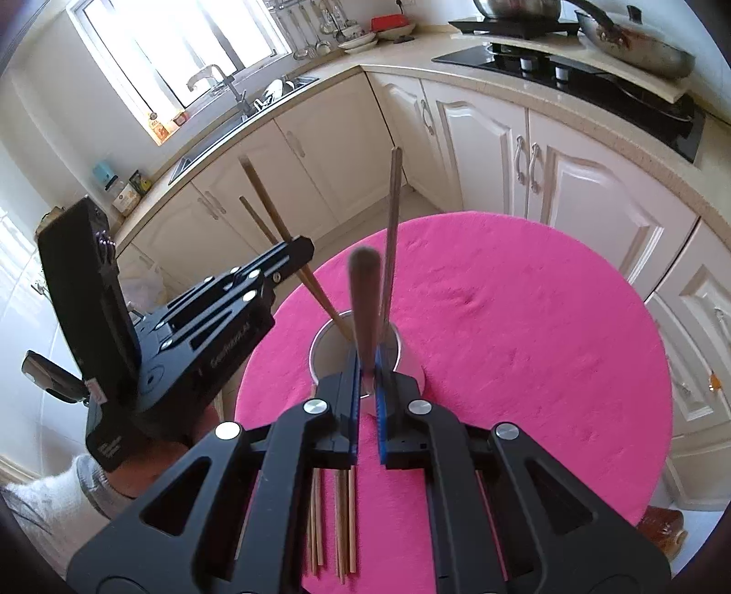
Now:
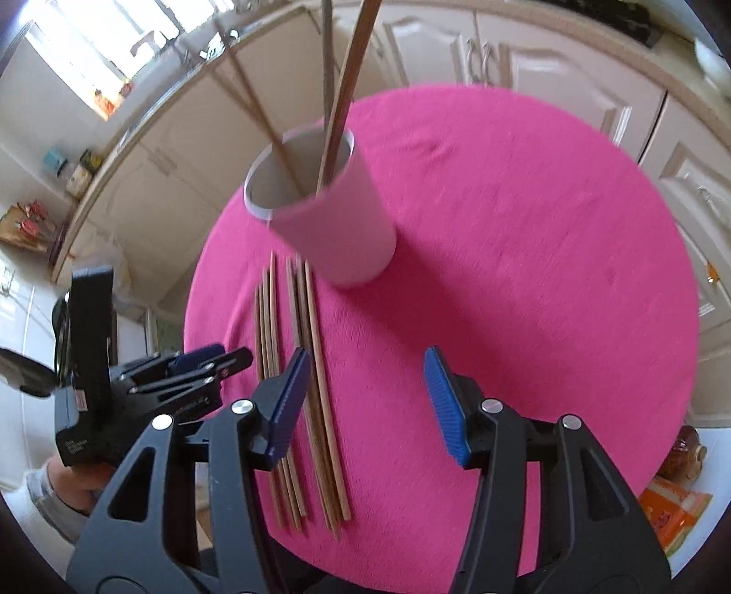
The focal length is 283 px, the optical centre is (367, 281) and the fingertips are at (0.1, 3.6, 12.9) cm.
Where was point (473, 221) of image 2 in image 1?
[487, 380]
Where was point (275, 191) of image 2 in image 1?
[332, 356]
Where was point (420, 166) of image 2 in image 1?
[455, 317]
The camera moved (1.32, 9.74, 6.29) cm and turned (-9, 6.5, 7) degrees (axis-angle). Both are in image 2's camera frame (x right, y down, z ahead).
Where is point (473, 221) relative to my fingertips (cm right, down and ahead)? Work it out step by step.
Match in image 1: (487, 380)
Lens distortion: too large to triangulate
Estimated depth: about 22.5 cm
Right of the camera: about 9.0 cm
Down from the camera: about -5.1 cm
Offset = (right, down, depth) - fingertips = (9.0, -5.1, 22.5) - (0.1, 3.6, 12.9) = (8.9, -8.7, 9.6) cm
Between the fingers? no
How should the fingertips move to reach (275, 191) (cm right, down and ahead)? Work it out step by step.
Match in image 1: (332, 356)
Lens distortion: too large to triangulate
Estimated depth: about 19.1 cm
Right of the camera: about -6.7 cm
Down from the camera: about -6.6 cm
Offset = (right, down, depth) - fingertips = (-6.7, -6.6, 19.1) - (0.1, 3.6, 12.9) = (-6.8, -10.2, 6.2) cm
Between the fingers? no
